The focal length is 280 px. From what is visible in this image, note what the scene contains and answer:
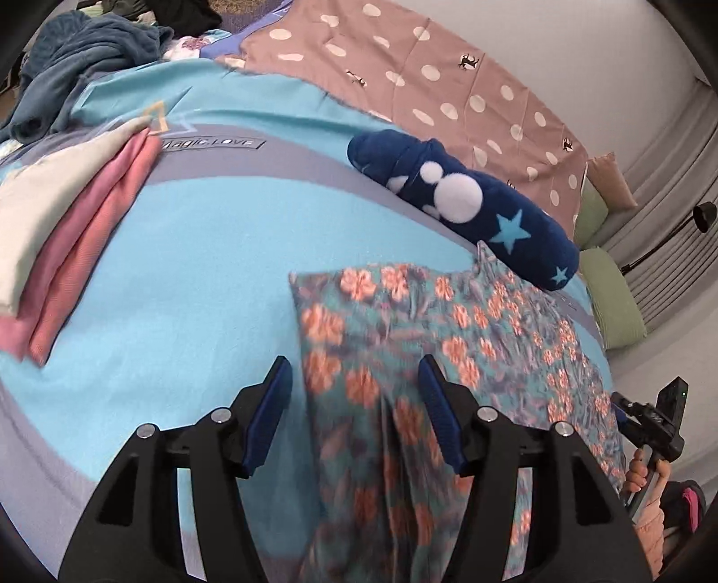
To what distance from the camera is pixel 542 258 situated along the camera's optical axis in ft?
0.97

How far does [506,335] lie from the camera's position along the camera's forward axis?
0.20 metres

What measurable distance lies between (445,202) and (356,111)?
1.010 ft

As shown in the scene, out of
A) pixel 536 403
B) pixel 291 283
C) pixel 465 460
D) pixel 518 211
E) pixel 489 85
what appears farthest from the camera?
pixel 489 85

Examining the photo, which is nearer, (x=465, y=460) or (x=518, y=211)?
(x=465, y=460)

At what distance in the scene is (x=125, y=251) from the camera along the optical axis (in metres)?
0.16

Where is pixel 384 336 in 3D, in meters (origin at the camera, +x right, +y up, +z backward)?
(0.014, -0.022, -0.137)

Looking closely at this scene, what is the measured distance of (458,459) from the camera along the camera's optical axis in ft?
0.21

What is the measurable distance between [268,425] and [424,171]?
1.059 ft

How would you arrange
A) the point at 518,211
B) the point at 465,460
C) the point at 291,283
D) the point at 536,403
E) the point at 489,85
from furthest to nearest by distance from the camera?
the point at 489,85, the point at 518,211, the point at 536,403, the point at 291,283, the point at 465,460

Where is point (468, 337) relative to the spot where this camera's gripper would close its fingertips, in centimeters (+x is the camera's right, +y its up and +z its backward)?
(7.4, 0.4, -4.1)

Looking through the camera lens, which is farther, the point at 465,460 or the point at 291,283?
the point at 291,283

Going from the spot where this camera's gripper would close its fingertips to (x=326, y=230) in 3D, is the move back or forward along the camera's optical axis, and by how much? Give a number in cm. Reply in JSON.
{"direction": "forward", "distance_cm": 6.1}

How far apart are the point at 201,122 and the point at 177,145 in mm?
92

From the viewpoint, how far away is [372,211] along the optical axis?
0.23 metres

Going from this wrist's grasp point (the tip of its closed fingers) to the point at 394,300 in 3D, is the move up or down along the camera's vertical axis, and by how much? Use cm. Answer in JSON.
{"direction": "up", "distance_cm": 3.0}

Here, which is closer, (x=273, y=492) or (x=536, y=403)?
(x=273, y=492)

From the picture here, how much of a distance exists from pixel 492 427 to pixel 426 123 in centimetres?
72.2

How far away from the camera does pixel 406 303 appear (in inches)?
6.22

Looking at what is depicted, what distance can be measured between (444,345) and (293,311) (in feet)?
0.29

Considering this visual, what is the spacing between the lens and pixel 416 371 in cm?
13.2

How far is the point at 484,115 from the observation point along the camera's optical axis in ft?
2.51

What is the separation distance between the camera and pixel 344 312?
0.13 meters

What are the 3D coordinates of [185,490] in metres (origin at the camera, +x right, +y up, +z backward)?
(-0.071, -0.082, -0.075)

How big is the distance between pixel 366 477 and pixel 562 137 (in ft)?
4.64

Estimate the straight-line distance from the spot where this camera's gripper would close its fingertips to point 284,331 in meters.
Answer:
0.04

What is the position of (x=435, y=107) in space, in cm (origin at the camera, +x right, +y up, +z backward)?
(23.8, 55.0, -66.9)
